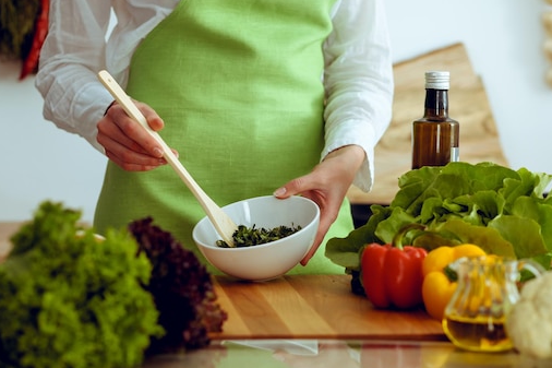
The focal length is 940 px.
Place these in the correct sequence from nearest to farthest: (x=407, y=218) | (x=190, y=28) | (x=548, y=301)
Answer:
1. (x=548, y=301)
2. (x=407, y=218)
3. (x=190, y=28)

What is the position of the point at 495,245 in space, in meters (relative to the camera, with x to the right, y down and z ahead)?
(0.25, 0.07, 1.07)

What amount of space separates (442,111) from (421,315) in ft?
1.03

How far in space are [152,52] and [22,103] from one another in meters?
1.26

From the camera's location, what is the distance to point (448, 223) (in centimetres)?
110

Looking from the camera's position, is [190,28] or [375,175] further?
[375,175]

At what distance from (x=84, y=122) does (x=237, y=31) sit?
28 cm

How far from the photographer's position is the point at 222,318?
37.0 inches

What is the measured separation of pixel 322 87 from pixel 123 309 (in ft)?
2.70

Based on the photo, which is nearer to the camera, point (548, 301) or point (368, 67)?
point (548, 301)

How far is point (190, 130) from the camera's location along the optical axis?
56.9 inches

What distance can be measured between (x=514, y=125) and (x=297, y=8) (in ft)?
4.76

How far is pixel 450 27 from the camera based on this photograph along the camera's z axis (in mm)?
2700

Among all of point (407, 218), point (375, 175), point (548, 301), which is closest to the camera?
point (548, 301)

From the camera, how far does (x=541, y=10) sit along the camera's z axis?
2688 millimetres

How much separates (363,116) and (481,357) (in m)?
0.64

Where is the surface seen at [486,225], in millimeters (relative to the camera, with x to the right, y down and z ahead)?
(255, 50, 1132)

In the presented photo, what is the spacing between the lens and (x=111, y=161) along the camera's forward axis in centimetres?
151

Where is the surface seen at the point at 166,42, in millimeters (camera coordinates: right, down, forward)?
(-167, -217, 1432)

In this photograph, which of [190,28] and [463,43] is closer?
[190,28]

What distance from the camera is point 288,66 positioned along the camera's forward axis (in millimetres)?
1453

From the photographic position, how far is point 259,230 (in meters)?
1.25

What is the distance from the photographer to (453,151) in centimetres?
128
